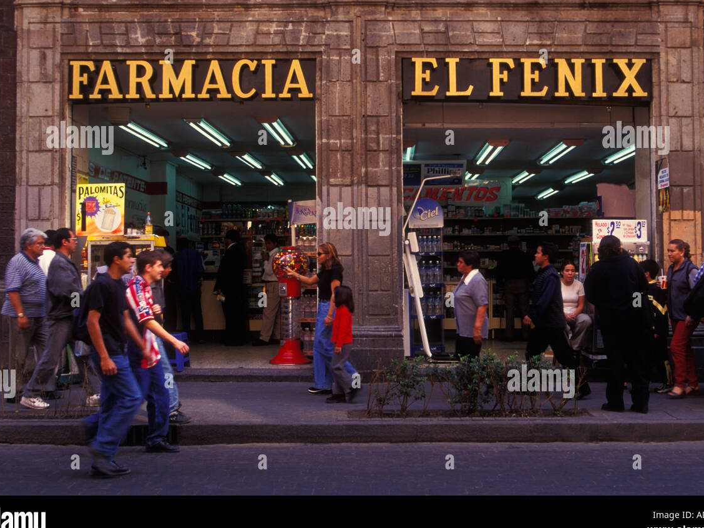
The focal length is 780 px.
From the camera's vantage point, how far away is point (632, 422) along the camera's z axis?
806cm

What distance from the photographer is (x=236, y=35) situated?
38.1ft

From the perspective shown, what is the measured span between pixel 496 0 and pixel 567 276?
431 cm

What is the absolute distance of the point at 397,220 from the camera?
11516 millimetres

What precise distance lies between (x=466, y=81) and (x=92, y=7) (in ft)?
18.9

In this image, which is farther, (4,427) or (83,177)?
(83,177)

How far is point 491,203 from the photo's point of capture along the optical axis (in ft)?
55.6

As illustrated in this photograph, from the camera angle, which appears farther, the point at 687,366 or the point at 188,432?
the point at 687,366

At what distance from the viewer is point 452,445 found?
7.85 m

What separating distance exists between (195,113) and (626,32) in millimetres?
7012

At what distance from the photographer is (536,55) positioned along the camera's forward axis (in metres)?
11.7

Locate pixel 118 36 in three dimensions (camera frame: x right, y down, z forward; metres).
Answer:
(-3.52, -3.43, 11.66)

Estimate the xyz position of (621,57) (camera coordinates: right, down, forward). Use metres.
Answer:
(4.08, -3.12, 11.65)

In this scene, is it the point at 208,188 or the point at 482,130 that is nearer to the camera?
the point at 482,130

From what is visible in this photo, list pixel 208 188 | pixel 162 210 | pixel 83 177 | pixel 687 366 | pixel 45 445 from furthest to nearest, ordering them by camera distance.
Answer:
pixel 208 188, pixel 162 210, pixel 83 177, pixel 687 366, pixel 45 445

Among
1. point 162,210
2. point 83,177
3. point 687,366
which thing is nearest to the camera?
point 687,366

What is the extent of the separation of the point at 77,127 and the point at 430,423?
7.43m

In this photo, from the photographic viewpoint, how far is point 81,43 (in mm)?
11642

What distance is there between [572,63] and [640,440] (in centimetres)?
610

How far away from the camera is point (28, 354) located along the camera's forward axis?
31.3 feet

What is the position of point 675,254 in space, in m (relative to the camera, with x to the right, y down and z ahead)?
(4.12, -0.12, 9.87)

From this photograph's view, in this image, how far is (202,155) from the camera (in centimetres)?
1721
